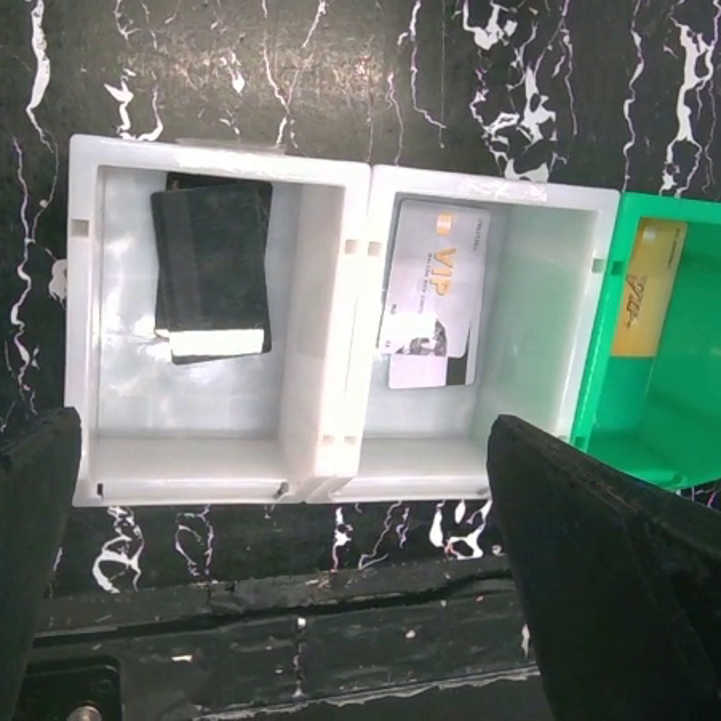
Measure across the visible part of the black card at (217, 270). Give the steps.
True span ≈ 5.5 cm
Edges: (159, 270), (264, 270)
Apparent span = 264 − 159 = 105 px
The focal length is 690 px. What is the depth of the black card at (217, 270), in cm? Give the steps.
Distance = focal length × true span ÷ apparent span = 690 × 5.5 ÷ 105 = 36.1 cm
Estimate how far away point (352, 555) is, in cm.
43.1
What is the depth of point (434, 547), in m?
0.44
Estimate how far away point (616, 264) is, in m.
0.32
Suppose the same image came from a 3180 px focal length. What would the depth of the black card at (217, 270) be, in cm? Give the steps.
Distance = focal length × true span ÷ apparent span = 3180 × 5.5 ÷ 105 = 166.6 cm
